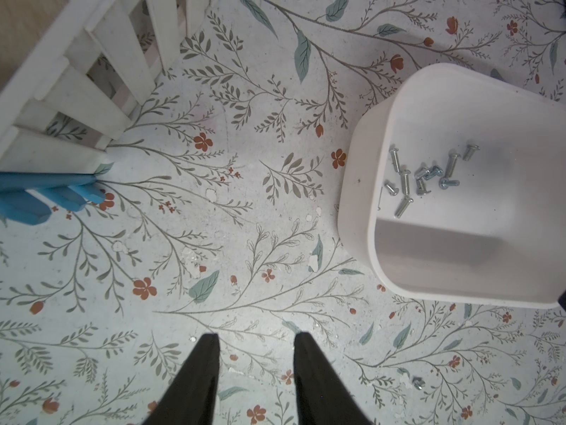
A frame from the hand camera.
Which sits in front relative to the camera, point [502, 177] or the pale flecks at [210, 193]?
The pale flecks at [210, 193].

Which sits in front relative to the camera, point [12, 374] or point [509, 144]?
Point [12, 374].

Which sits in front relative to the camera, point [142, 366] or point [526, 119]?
Point [142, 366].

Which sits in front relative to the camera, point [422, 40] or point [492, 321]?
Point [422, 40].

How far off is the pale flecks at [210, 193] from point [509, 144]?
Approx. 315 millimeters.

